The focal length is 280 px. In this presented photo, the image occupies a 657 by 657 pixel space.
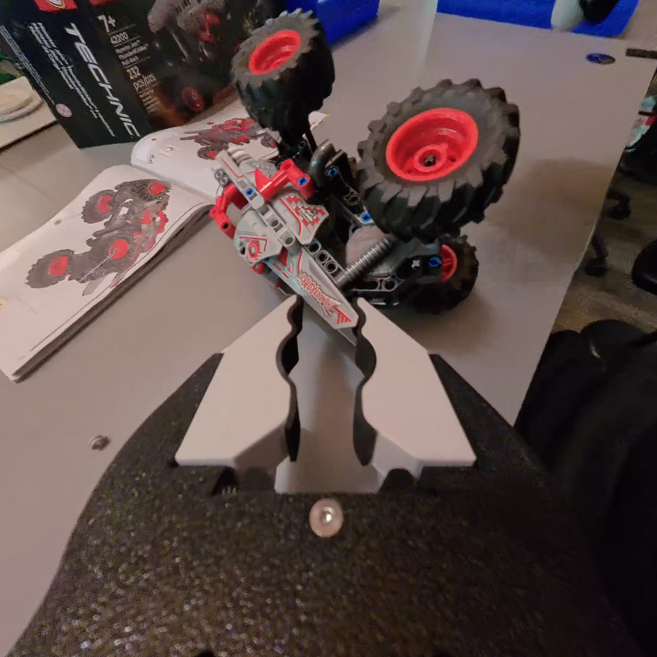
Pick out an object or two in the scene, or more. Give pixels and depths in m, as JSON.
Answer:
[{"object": "grey table", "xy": [160, 337], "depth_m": 0.195}, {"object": "open instruction booklet", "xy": [89, 227], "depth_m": 0.245}]

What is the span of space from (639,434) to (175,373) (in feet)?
0.93

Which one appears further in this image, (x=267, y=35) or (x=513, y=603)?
(x=267, y=35)

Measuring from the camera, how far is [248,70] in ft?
0.46

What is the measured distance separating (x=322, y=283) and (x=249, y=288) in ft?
0.30

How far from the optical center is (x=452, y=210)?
0.10 metres

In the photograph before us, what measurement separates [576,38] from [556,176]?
352mm

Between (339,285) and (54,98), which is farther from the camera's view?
(54,98)

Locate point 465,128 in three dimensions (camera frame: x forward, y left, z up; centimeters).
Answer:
(9.8, -4.9, 7.1)

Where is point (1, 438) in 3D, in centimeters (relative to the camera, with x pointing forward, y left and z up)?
(16.5, 19.6, -6.6)

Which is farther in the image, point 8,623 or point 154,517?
point 8,623

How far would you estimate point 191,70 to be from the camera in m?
0.31

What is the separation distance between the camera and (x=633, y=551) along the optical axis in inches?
4.99

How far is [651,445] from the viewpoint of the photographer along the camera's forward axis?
0.15 metres

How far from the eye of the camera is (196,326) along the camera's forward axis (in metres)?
0.20

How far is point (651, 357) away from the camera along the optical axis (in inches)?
7.51

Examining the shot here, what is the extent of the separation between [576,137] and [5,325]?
53.8 cm

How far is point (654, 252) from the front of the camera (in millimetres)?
258
